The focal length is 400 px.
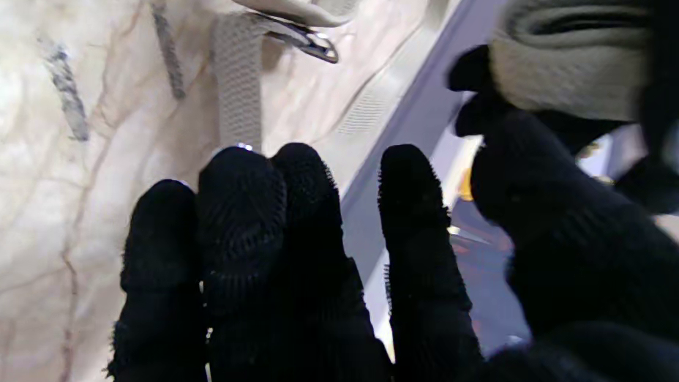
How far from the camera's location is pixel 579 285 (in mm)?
67

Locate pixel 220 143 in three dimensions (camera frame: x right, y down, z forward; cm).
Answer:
(-7.9, -3.2, 26.5)

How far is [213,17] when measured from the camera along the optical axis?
0.220m

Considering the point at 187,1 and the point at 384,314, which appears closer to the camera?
the point at 187,1

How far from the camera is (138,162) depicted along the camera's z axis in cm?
20.9

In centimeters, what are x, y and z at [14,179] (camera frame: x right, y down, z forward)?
(-12.8, -0.5, 15.6)

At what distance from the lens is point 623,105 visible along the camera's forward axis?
125 millimetres

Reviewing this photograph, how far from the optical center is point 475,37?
0.686 metres

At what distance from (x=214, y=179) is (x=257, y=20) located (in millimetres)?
168

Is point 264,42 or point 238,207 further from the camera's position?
point 264,42

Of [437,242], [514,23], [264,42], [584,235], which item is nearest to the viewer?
[584,235]

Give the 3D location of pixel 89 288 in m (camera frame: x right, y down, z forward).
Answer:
(-0.131, 0.051, 0.209)

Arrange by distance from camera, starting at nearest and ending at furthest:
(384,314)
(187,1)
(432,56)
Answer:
(187,1) → (384,314) → (432,56)

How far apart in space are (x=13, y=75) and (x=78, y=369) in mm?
164

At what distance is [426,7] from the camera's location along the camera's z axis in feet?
1.917

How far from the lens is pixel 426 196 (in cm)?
11.4

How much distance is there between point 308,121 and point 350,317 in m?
0.297

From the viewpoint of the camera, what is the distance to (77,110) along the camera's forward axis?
0.170m

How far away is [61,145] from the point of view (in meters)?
0.168

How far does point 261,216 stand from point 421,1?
0.562 metres

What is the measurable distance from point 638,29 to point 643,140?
0.038m

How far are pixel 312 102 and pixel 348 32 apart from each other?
0.079 m

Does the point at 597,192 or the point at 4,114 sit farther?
the point at 4,114
